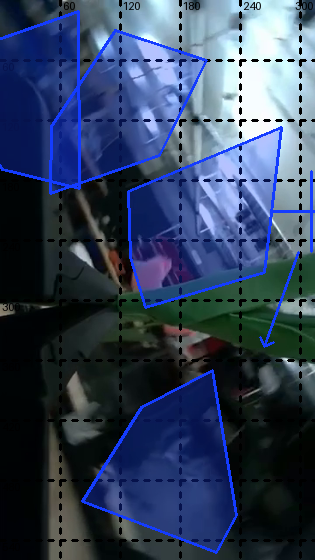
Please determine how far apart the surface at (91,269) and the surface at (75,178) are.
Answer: 12.9 feet
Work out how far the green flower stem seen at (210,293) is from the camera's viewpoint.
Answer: 0.3 feet
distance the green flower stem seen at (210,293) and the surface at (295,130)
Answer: 11.4 feet
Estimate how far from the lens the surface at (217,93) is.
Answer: 11.9 feet
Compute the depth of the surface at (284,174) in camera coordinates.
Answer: 10.7 feet
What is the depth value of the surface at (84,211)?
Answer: 9.9 feet
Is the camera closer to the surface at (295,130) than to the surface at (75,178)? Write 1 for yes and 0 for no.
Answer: 1
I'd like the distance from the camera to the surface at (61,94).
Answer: 10.9 feet
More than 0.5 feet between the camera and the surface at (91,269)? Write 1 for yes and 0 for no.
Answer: 0
